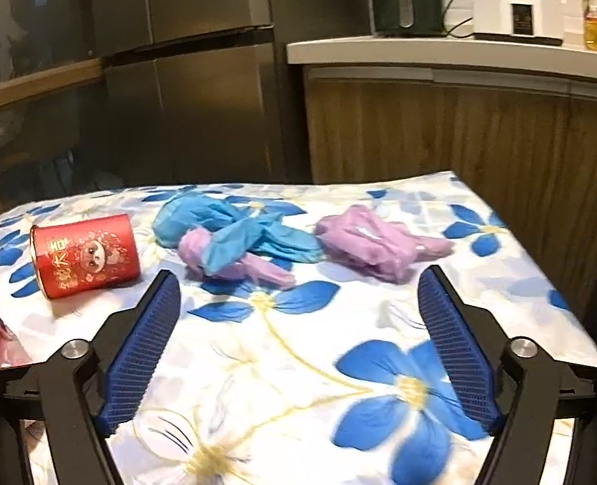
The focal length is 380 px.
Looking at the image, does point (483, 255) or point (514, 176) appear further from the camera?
point (514, 176)

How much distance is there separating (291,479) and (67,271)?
0.206 meters

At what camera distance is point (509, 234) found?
0.337 meters

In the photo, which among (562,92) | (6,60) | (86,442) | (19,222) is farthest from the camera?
(6,60)

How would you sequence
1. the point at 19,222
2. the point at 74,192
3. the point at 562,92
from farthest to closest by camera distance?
the point at 74,192 > the point at 562,92 > the point at 19,222

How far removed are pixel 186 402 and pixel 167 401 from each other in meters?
0.012

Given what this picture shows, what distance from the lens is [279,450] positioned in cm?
16.4

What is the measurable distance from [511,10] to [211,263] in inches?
36.31

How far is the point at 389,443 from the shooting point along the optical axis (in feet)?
0.532

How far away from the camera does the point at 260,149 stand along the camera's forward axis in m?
0.860

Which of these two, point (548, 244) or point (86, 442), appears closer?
point (86, 442)

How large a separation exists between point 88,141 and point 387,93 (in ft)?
3.522

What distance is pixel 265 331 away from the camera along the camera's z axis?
0.773ft

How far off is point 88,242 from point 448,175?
0.442 m

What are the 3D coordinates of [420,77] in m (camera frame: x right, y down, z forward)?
(0.260, -0.340, 0.700)

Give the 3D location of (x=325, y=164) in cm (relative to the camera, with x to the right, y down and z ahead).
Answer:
(6.9, -20.0, 94.1)

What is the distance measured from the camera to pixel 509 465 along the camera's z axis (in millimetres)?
49

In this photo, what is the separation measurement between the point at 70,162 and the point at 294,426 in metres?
1.335

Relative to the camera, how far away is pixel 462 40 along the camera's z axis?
1.996 feet

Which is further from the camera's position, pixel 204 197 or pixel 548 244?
pixel 548 244

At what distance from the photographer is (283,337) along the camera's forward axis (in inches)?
9.04

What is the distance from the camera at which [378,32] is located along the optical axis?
986 mm

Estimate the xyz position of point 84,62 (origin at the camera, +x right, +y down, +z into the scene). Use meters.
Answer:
(-0.771, -0.606, 1.053)
